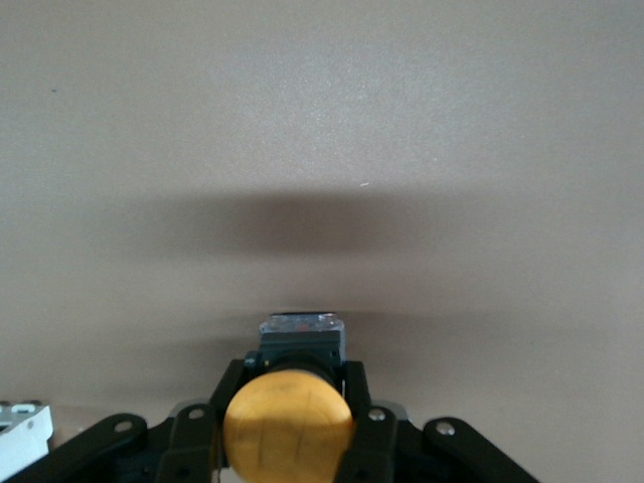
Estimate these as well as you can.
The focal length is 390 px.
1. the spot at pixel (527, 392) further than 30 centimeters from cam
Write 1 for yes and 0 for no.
0
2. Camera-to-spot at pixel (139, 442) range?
10.7 centimeters, roughly.
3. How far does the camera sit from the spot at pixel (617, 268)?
Depth: 18.3 centimeters.
